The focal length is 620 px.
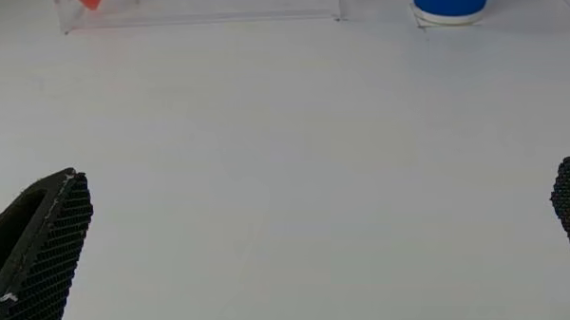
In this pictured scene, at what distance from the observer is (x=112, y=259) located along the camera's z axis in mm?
305

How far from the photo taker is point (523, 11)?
1.749 ft

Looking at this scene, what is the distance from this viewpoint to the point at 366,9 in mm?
547

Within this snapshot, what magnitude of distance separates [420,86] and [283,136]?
0.111 meters

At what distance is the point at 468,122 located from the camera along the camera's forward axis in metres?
0.397

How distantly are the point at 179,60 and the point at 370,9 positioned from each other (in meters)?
0.176

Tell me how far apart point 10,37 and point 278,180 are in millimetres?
310

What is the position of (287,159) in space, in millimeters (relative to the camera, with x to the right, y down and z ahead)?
(1, 0, 371)

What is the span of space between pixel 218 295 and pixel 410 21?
0.329 m

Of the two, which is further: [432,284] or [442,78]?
[442,78]

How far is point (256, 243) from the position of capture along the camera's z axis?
1.026 ft

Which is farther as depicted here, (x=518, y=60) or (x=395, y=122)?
(x=518, y=60)

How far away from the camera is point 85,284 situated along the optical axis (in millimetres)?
292

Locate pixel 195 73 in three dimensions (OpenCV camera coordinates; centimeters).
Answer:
(-6.7, -6.3, 46.3)

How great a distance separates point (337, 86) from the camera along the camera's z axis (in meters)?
0.440

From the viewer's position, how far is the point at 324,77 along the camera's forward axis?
1.480ft

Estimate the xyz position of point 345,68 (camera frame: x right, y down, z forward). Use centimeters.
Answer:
(4.4, -6.6, 46.1)

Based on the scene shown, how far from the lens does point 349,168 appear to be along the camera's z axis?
36.2 centimetres

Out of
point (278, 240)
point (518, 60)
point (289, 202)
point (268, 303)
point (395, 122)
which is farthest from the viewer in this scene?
point (518, 60)

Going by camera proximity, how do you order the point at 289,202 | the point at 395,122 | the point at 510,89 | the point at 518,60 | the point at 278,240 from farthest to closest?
the point at 518,60
the point at 510,89
the point at 395,122
the point at 289,202
the point at 278,240

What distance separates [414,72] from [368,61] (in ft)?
0.121

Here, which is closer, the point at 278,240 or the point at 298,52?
the point at 278,240

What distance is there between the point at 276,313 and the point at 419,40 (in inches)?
11.61
